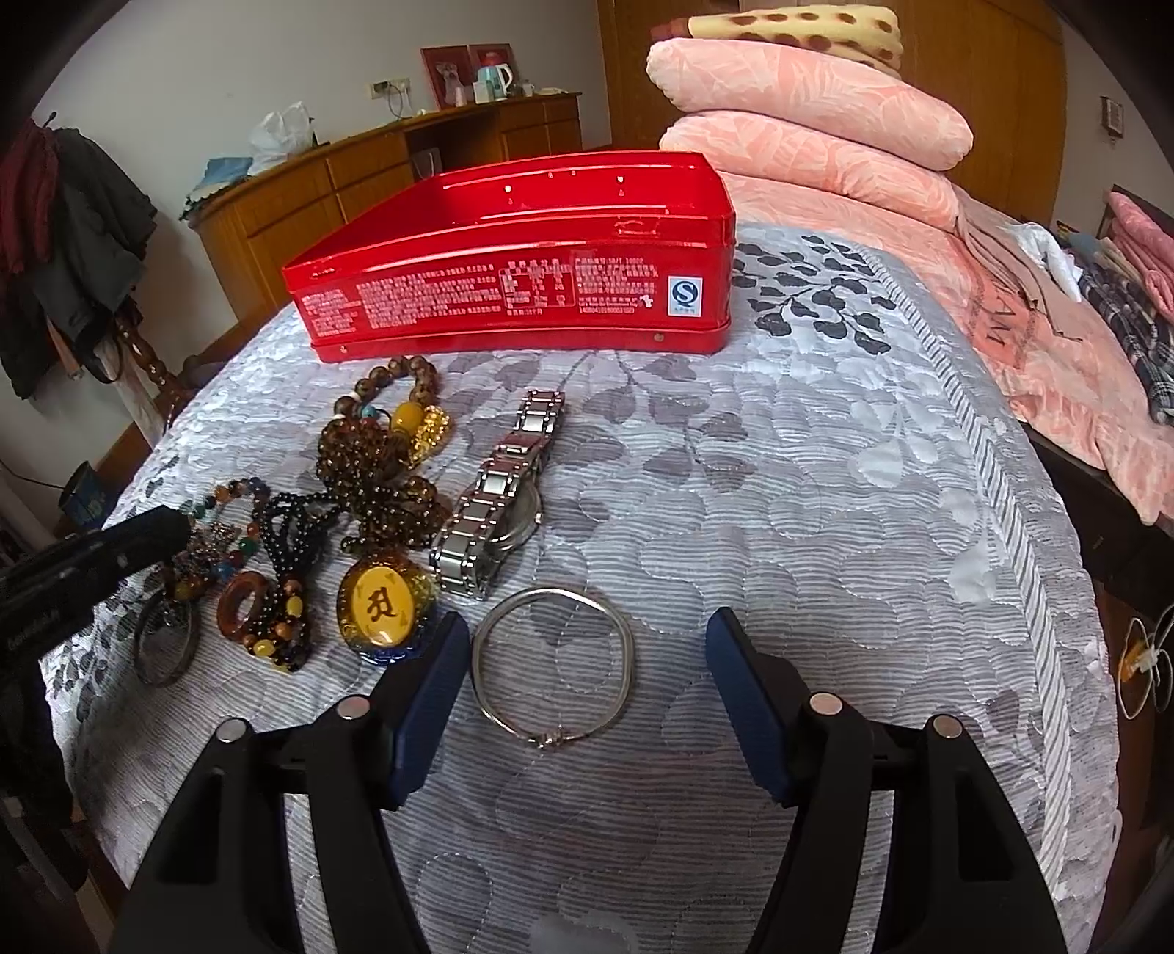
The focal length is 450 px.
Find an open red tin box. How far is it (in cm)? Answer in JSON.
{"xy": [514, 272], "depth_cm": 18.0}
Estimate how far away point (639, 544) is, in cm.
13.9
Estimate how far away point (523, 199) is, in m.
0.34
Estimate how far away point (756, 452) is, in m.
0.16
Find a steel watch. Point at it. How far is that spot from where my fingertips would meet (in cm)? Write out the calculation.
Where the fingertips would meet: at (590, 624), depth ≈ 12.9 cm
Steel watch: at (500, 492), depth ≈ 14.6 cm
Ahead = object depth − fingertip depth = 14.6 − 12.9 = 1.7 cm
Right of the fingertips ≈ -2.9 cm
Down from the fingertips ≈ -3.9 cm
Straight-line distance = √(ahead² + right² + down²) = √(1.7² + (-2.9)² + (-3.9)²) = 5.1 cm
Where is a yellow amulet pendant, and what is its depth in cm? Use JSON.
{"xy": [382, 606], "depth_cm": 12.5}
